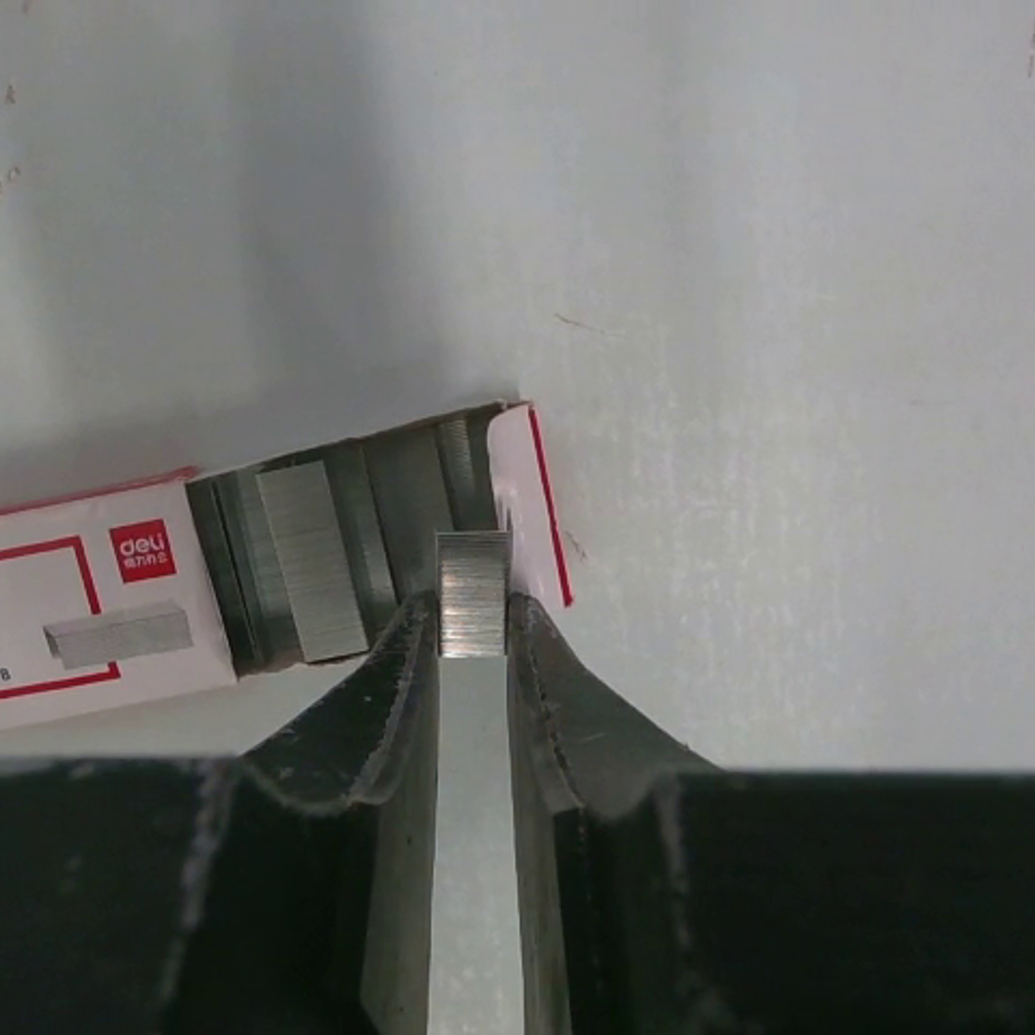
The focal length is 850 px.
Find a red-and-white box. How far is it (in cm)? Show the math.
Pixel: (37, 613)
Edge pixels: (7, 509), (46, 719)
Apparent span = √((46 − 7)² + (719 − 509)²) = 214 px
Physical span ≈ 3.9 cm
Distance = focal length × physical span ÷ apparent span = 850 × 3.9 ÷ 214 = 15.5 cm
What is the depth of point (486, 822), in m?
0.172
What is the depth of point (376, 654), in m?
0.114
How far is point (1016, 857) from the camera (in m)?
0.032
